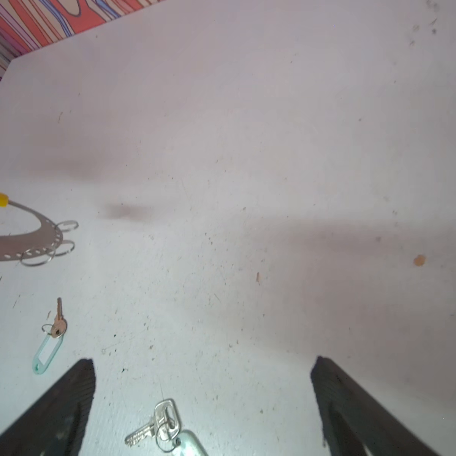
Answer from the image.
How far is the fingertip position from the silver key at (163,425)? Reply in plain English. I'd put it at 0.151 meters.
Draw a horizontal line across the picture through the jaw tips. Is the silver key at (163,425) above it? No.
